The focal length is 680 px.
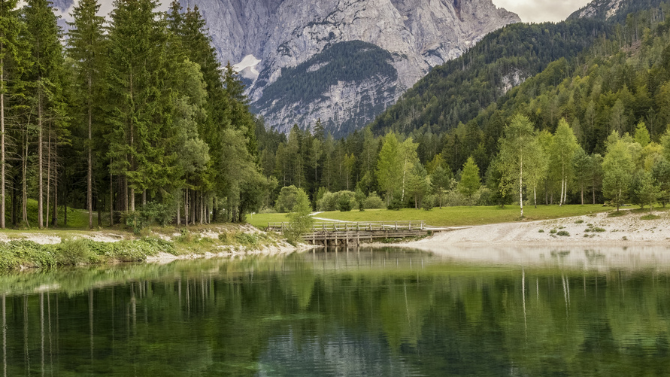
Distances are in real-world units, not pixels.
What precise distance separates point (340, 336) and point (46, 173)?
4583 centimetres

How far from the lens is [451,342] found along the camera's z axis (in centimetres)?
1947

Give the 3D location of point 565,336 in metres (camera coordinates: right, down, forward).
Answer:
(6.22, 4.02, 20.32)

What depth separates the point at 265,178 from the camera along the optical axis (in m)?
75.2

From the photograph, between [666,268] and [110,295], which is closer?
[110,295]

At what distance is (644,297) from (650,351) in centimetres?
1303

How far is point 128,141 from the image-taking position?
5722 centimetres

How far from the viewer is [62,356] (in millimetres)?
16425

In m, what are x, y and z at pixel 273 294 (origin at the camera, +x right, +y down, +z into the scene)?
(-3.03, 4.90, 32.34)

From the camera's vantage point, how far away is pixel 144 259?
53.1 metres

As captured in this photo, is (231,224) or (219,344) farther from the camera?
(231,224)

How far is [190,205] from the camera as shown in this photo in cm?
7056

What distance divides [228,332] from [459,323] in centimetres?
760

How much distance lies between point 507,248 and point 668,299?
5113 centimetres

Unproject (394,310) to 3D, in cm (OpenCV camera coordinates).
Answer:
(208, 452, 2675)

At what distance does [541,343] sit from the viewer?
63.1 feet

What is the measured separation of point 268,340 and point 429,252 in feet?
190

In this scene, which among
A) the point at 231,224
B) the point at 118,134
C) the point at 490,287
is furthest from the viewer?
the point at 231,224

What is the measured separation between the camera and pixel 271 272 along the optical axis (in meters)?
46.7

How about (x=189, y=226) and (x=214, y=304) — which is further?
(x=189, y=226)

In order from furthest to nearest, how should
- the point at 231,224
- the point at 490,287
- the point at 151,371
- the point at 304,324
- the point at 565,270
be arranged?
the point at 231,224 > the point at 565,270 > the point at 490,287 > the point at 304,324 > the point at 151,371

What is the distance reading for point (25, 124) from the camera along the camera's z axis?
2115 inches

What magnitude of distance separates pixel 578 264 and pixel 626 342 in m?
34.4
